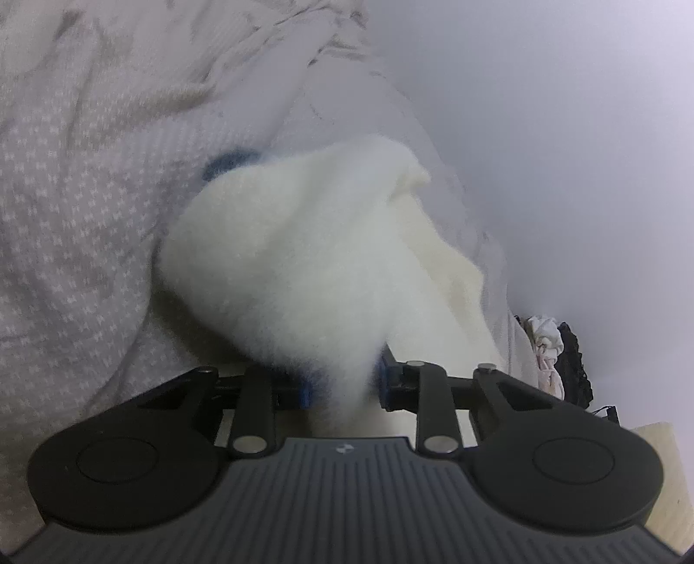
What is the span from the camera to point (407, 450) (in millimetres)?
61

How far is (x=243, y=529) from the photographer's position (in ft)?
0.129

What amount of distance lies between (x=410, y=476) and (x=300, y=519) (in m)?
0.023

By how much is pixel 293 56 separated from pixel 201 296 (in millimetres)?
342

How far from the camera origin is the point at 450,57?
37.80 inches

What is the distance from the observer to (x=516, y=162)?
99.7 centimetres

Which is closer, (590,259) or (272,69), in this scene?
(272,69)

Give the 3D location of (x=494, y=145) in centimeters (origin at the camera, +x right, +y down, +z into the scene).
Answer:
(51.7, -44.7, 101.0)

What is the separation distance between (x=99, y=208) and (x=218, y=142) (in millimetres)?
92

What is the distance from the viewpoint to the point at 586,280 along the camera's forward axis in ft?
3.307

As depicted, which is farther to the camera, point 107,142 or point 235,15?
point 235,15

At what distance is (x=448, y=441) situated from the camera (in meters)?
0.062

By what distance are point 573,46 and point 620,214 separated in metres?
0.646

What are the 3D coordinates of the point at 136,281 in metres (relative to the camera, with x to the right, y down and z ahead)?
(-0.083, 0.004, 0.107)

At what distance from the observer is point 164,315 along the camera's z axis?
0.124 metres

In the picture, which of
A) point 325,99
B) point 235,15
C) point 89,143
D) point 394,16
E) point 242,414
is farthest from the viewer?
point 394,16

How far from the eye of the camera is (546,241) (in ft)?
3.404

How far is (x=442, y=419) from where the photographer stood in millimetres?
71

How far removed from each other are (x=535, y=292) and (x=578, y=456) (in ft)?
4.159

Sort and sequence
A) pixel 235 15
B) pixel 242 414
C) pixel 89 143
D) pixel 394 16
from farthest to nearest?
pixel 394 16, pixel 235 15, pixel 89 143, pixel 242 414

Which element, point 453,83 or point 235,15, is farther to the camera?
point 453,83

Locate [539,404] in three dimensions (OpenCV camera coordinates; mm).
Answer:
(52, 37, 72)

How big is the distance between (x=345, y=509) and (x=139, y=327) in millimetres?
102
